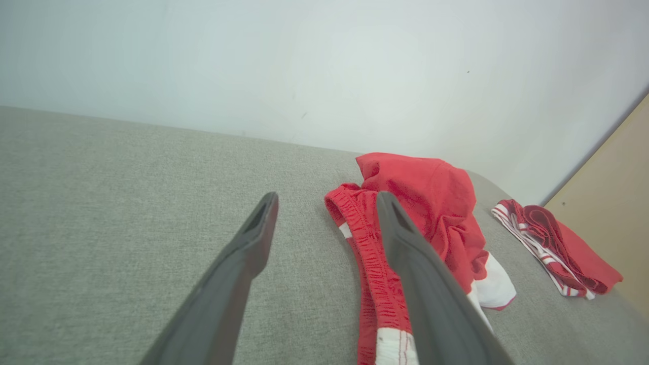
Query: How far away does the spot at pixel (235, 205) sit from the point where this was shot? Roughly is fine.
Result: Somewhere near 9in.
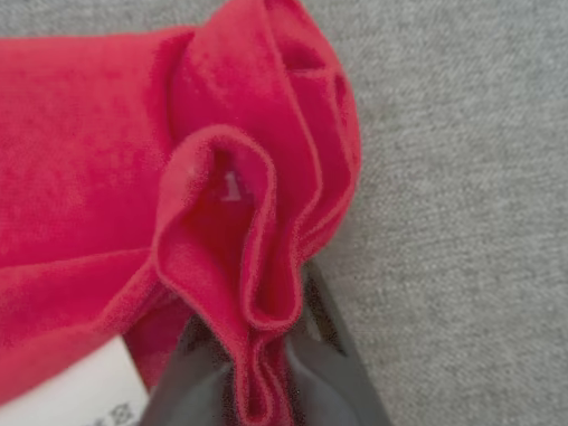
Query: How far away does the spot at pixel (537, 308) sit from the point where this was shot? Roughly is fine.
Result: Somewhere near 4in.
